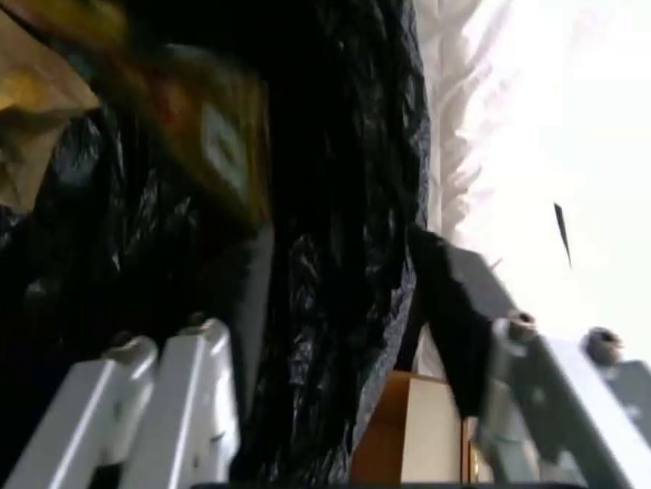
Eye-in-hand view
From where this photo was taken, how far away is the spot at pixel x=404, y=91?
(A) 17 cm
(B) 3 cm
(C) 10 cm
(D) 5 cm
A
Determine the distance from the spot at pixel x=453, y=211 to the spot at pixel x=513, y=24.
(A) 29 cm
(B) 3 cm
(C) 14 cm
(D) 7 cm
A
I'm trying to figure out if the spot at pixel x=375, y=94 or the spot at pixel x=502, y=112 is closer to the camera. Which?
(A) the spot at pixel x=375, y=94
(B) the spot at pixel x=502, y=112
A
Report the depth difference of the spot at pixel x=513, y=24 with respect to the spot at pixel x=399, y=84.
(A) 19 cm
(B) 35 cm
B
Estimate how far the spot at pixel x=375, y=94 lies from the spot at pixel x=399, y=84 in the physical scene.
1 cm
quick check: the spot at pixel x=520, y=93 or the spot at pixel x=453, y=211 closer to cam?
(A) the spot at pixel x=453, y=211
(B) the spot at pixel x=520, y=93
B
